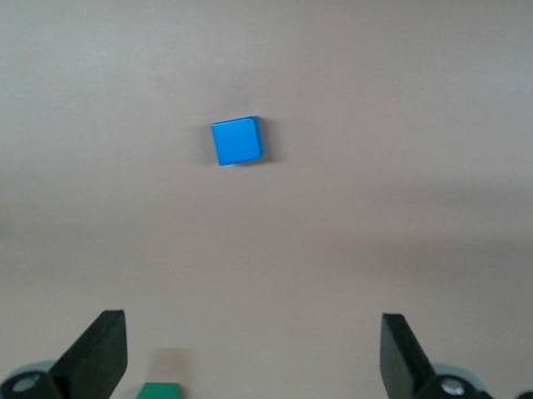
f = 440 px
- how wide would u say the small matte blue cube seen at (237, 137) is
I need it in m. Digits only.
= 0.054
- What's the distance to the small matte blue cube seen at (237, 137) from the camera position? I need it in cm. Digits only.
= 49.8
